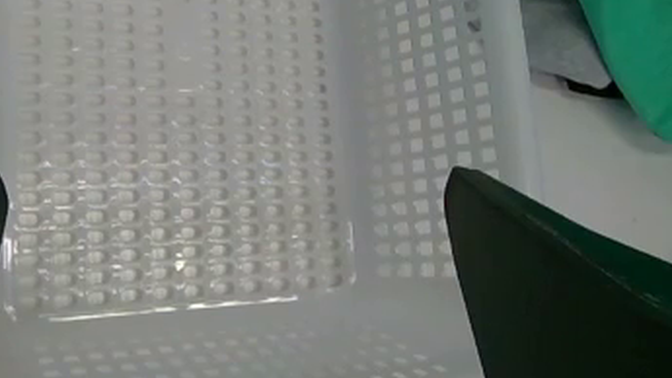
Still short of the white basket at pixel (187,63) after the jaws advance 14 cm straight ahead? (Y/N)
Y

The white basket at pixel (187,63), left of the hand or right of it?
left

